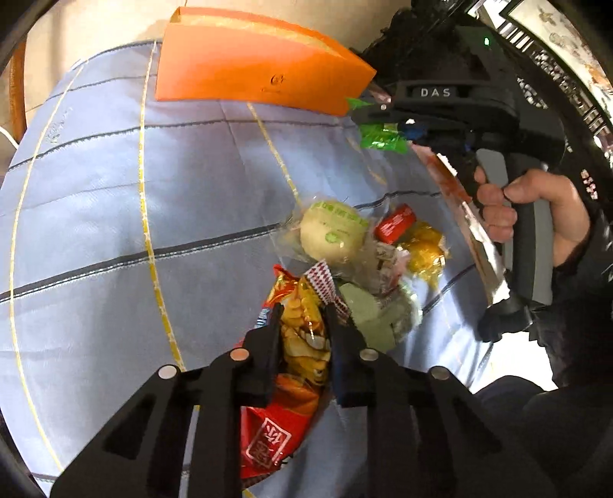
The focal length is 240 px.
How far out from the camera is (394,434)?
1.69 inches

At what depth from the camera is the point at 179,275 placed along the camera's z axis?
0.168 meters

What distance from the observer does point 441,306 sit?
0.287 m

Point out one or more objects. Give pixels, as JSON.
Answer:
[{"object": "blue checked cloth", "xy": [96, 215]}]

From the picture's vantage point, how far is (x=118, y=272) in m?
0.144

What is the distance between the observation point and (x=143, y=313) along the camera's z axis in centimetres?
14.3

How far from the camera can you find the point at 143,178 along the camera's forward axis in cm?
18.1

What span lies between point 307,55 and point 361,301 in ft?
1.045

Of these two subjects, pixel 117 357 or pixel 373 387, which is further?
pixel 117 357

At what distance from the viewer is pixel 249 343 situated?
8.7 centimetres

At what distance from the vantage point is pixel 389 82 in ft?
1.536

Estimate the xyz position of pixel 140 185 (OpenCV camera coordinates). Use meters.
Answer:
(-0.155, -0.065, 0.177)

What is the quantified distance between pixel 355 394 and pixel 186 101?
0.355 metres

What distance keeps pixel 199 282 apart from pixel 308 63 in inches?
12.37

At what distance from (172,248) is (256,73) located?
25.4 cm

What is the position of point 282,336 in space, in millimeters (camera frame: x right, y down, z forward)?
(-9, 36, 100)

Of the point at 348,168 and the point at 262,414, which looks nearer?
the point at 262,414

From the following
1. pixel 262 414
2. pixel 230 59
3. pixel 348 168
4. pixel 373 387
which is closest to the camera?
pixel 373 387
